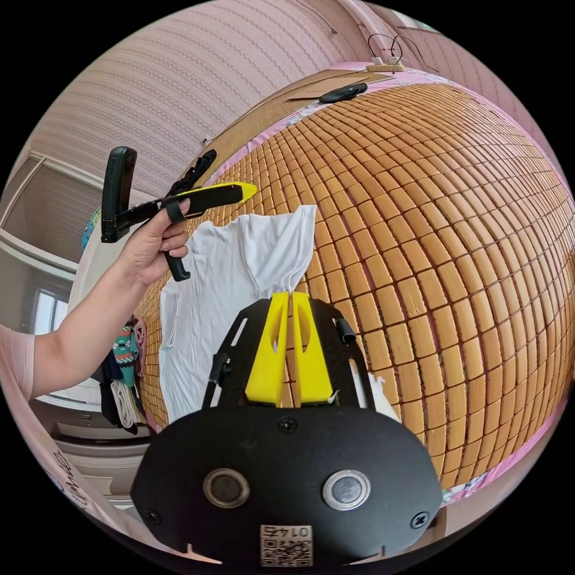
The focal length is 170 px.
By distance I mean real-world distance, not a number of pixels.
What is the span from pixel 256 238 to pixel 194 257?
229mm

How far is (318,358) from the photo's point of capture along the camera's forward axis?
0.231 feet

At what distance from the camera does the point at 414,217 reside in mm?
145

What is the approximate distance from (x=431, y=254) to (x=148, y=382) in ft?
2.744

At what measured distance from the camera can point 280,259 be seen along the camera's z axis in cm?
22.6

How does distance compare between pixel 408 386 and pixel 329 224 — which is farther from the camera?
pixel 329 224

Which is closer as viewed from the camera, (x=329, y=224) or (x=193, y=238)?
(x=329, y=224)

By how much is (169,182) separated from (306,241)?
1784mm

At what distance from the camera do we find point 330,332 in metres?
0.082

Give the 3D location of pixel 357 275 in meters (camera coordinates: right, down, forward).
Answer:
(0.078, -0.019, 0.170)

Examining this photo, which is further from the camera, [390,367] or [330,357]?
[390,367]

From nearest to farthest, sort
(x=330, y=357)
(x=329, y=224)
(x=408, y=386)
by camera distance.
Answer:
(x=330, y=357)
(x=408, y=386)
(x=329, y=224)

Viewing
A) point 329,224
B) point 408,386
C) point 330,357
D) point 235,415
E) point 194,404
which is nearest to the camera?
point 235,415

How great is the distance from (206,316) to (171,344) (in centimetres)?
17.5

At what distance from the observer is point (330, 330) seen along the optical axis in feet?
0.271

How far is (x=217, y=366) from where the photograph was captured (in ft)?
0.218

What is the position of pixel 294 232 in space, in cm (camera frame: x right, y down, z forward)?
(1.3, -8.2, 22.1)

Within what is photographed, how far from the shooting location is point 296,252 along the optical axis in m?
0.214

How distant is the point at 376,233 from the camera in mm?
168

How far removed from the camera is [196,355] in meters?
0.298

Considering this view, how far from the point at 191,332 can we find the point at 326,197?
36.3cm

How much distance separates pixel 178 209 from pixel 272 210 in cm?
16.3

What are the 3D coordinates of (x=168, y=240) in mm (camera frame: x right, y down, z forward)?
(-145, -65, 174)
